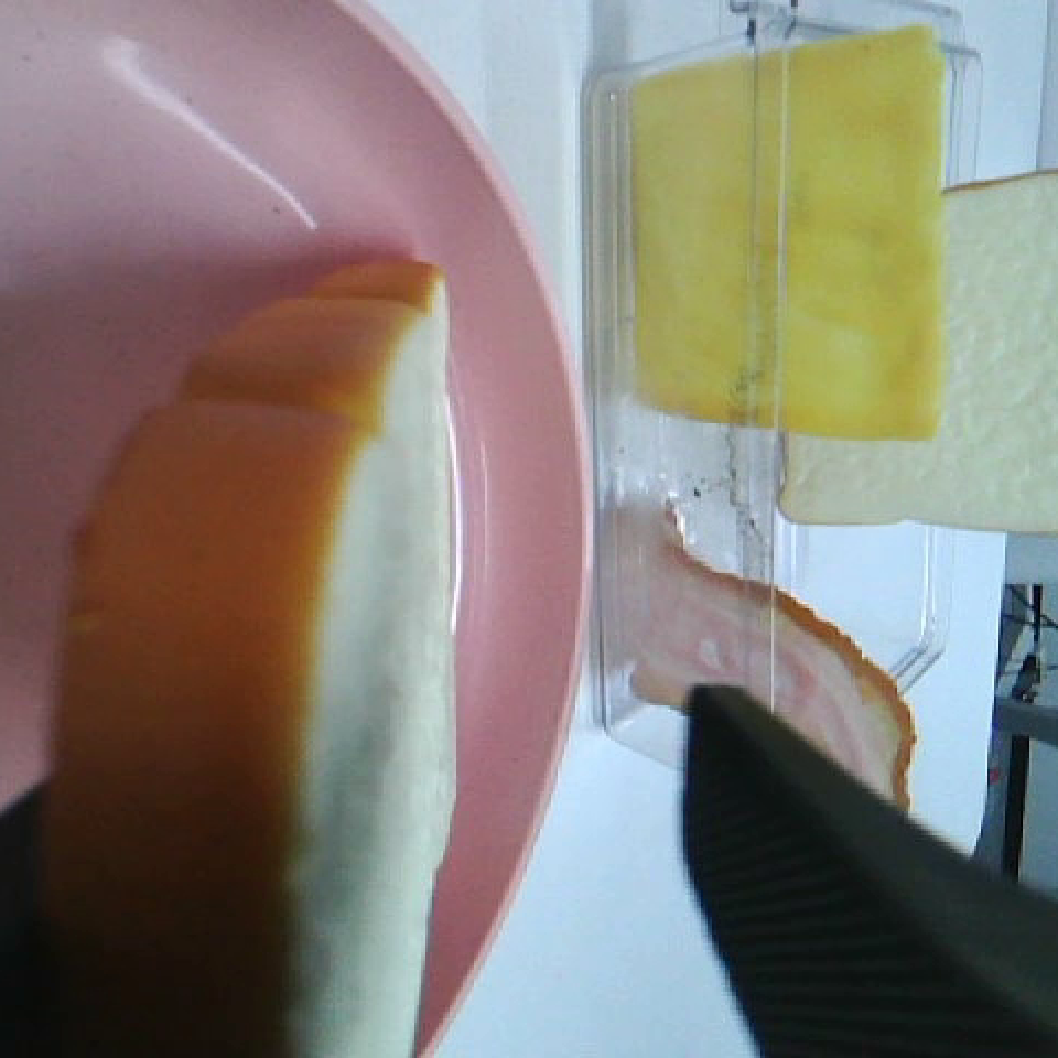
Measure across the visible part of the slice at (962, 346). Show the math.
Real size: about 9.7 cm
Endpoints: (962, 190), (962, 525)
Size in the image = 525 - 190 = 335 px
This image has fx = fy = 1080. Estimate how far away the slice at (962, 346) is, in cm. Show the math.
Distance = focal length * real size / size in the image = 1080 * 9.7 / 335 = 31.3 cm
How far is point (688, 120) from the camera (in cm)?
24.4
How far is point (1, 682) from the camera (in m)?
0.161
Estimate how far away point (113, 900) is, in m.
0.070
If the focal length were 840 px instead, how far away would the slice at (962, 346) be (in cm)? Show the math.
Distance = focal length * real size / size in the image = 840 * 9.7 / 335 = 24.3 cm
